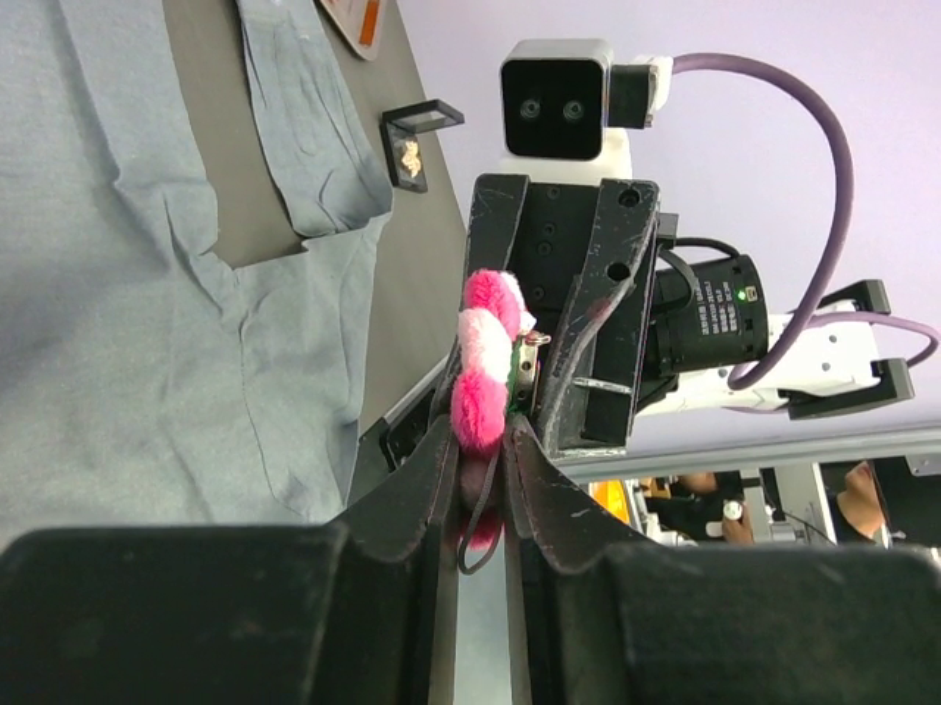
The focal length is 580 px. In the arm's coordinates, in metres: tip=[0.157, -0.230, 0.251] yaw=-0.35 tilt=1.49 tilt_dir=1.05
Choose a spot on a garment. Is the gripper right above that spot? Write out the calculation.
Garment: at (181, 389)
Spot straight below the gripper: left of the image
Gap right in the image ≈ 0.069 m
Gap up in the image ≈ 0.089 m
Image right, in the arm's axes = (cos(yaw), sin(yaw)) = (cos(-0.35), sin(-0.35)) = (0.939, -0.343)
Image up, in the arm's axes = (-sin(yaw), cos(yaw)) = (0.343, 0.939)
Move = gap right × image right + gap up × image up = 0.069 × (0.939, -0.343) + 0.089 × (0.343, 0.939) = (0.095, 0.060) m
Goal = tip + move = (0.157, -0.230) + (0.095, 0.060) = (0.252, -0.170) m
Distance to move = √(0.095² + 0.060²) = 0.112 m
Lined up (within 0.02 m)? 0.112 ≥ 0.02, so no
